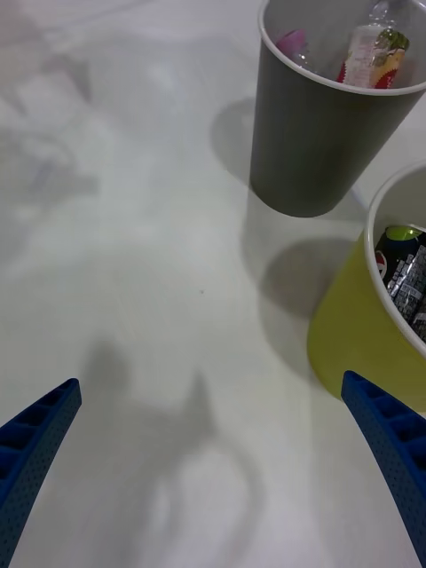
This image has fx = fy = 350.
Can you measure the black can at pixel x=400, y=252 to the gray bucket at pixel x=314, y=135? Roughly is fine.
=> roughly 0.17 m
